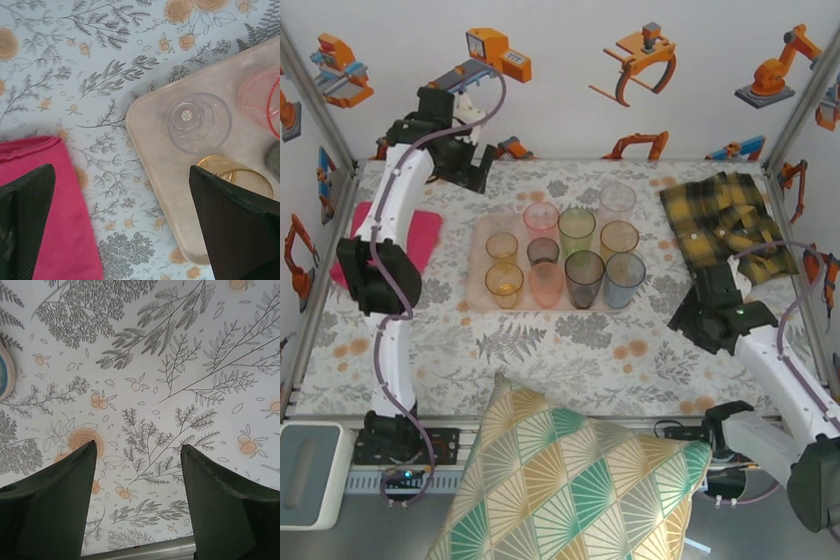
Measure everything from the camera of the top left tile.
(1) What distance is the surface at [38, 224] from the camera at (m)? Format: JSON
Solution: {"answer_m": 0.115}
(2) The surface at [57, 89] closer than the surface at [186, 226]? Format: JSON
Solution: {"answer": true}
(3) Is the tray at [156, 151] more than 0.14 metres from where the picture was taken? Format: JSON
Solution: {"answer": true}
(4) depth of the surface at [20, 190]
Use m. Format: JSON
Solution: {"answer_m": 0.096}
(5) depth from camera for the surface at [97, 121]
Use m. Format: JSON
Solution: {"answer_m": 0.305}
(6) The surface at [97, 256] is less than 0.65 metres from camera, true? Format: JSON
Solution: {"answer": true}
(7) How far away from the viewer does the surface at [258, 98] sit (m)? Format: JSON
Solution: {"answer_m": 0.235}
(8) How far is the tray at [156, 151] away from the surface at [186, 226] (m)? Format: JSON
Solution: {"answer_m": 0.125}
